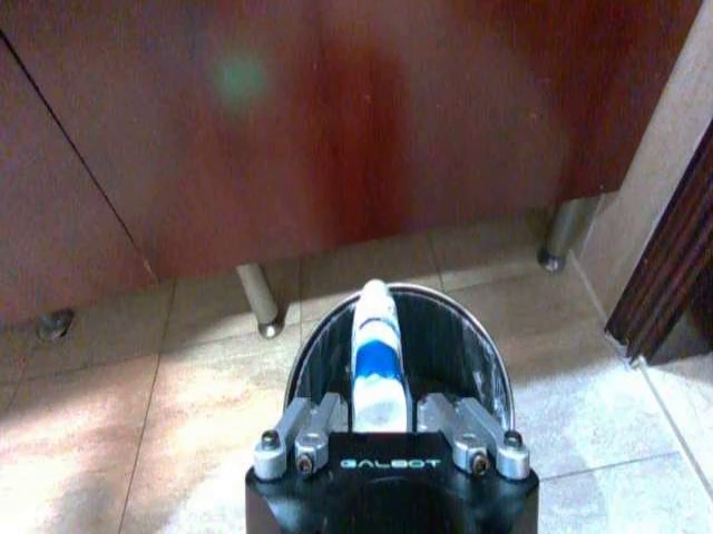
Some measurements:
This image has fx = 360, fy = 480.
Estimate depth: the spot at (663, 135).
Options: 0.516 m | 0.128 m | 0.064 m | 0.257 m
0.516 m
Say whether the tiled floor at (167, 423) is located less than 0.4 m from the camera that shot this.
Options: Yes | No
No
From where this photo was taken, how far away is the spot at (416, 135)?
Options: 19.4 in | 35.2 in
19.4 in
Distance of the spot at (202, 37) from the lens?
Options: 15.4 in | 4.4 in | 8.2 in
15.4 in
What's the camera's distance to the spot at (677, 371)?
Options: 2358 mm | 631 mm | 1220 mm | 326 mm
631 mm
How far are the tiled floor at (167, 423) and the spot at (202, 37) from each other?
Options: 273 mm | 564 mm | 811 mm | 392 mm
564 mm
